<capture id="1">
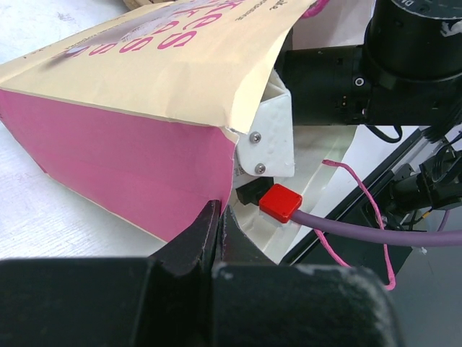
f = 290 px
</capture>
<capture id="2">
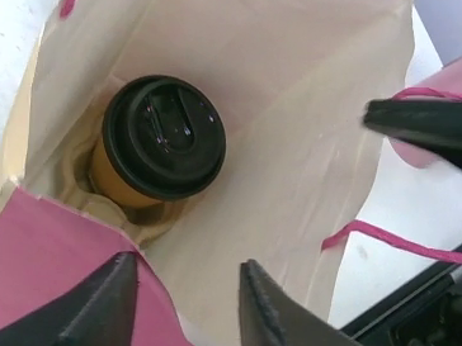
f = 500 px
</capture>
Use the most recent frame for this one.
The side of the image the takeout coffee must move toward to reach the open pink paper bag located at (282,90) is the right.
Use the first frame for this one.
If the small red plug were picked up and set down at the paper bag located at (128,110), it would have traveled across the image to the left.
